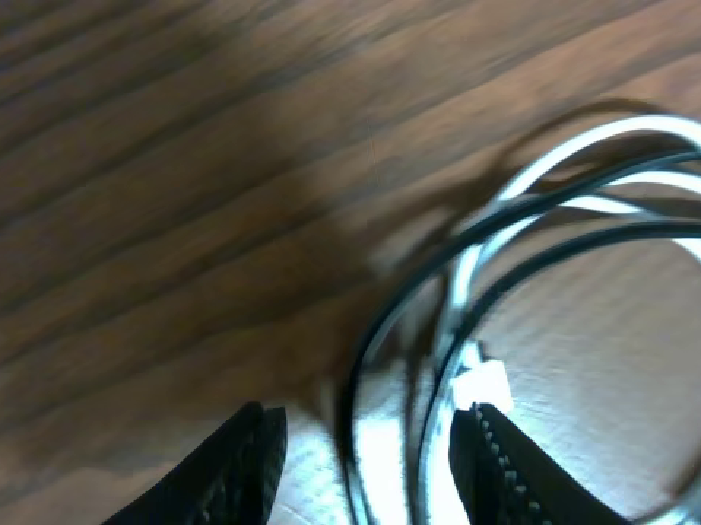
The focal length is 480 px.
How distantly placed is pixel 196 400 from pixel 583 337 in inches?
3.88

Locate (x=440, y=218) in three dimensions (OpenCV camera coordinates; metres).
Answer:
(0.022, -0.011, 0.114)

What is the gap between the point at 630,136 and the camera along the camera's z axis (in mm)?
118

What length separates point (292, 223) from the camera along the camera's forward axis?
109mm

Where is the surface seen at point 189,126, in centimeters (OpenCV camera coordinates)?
(-3.5, -2.9, 10.3)

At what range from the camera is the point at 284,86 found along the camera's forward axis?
0.105 m

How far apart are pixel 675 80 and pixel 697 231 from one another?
4.0cm

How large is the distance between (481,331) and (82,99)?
0.104 metres

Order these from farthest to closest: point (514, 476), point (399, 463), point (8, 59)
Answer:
1. point (399, 463)
2. point (8, 59)
3. point (514, 476)

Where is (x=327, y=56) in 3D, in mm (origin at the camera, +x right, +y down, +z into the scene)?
(-5, -46, 106)

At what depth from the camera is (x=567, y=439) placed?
4.93 inches

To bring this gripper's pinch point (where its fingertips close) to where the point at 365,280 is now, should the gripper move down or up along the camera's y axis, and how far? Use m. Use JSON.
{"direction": "up", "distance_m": 0.029}

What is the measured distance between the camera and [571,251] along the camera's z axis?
4.71 inches

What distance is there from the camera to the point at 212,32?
10.2 cm

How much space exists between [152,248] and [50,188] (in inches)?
0.92

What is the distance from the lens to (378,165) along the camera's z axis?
0.110 m

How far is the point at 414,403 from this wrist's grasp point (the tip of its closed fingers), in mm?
26

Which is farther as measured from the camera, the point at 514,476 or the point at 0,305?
the point at 0,305

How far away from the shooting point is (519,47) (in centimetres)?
11.2

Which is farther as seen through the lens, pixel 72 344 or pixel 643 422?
pixel 643 422

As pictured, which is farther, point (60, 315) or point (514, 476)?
point (60, 315)

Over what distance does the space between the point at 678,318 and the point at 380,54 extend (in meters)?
0.107

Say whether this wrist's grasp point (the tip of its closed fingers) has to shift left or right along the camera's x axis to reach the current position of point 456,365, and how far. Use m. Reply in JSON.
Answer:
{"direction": "right", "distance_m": 0.023}

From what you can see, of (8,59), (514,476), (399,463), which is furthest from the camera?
(399,463)

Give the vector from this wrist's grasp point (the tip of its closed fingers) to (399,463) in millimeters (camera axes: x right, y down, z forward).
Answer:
(9, 17, 24)

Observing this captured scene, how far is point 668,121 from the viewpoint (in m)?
0.118

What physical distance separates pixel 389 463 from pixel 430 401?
19mm
